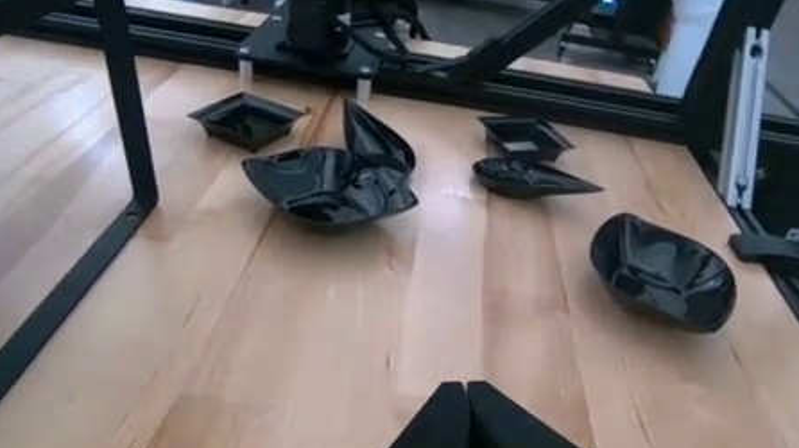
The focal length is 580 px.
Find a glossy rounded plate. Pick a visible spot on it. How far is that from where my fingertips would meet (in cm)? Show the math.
Where the fingertips would meet: pixel (470, 413), depth ≈ 11.0 cm
Glossy rounded plate: pixel (665, 273), depth ≈ 34.9 cm
Forward = object depth - fingertip depth = 34.9 - 11.0 = 23.9 cm
Right of the fingertips ≈ 14.0 cm
Down from the fingertips ≈ -4.3 cm
Straight-line distance = sqrt(forward^2 + right^2 + down^2) = sqrt(23.9^2 + 14.0^2 + (-4.3)^2) = 28.0 cm
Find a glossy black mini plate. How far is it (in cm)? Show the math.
Pixel: (242, 119)
Edges: (206, 107), (288, 135)
Apparent span = sqrt((288 - 206)^2 + (135 - 107)^2) = 87 px
True span ≈ 6.6 cm
Depth = focal length * true span / apparent span = 580 * 6.6 / 87 = 44.0 cm
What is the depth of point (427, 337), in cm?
30.2
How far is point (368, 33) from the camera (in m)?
0.573
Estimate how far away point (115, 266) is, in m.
0.311
